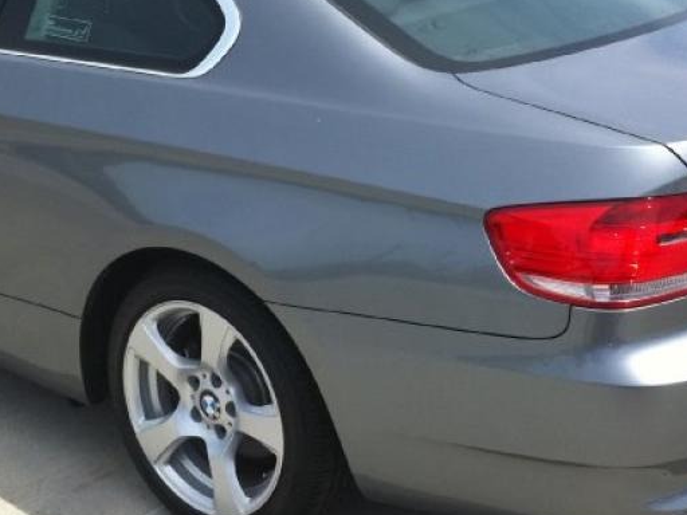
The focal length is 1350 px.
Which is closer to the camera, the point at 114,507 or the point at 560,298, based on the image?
the point at 560,298

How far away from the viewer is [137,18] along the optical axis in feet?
10.9

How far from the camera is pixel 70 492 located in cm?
358

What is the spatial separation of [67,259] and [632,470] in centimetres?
147

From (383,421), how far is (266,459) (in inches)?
20.3

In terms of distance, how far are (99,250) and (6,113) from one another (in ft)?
1.61

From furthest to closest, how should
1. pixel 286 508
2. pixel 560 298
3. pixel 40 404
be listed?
pixel 40 404
pixel 286 508
pixel 560 298

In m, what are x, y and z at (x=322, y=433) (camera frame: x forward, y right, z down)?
(3.03, -0.05, 0.39)

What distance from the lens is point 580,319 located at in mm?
2618

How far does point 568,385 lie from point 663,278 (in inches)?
10.9

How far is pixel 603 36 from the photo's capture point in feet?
10.6

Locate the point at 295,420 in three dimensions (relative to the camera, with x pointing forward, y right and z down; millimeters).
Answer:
(2997, -106, 359)

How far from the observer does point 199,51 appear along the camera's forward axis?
3.18 m

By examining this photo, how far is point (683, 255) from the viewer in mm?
2662

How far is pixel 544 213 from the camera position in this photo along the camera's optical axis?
2.64 meters

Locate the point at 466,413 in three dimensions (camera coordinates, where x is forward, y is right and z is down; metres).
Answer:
(2.76, 0.24, 0.31)

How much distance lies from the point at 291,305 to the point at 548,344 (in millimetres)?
562

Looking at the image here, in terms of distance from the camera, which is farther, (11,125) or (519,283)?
(11,125)

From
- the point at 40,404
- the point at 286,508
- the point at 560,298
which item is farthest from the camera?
the point at 40,404

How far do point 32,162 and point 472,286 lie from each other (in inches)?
50.3

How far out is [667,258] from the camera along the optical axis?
2644 mm

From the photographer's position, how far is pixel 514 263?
266 cm

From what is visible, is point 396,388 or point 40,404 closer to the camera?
point 396,388
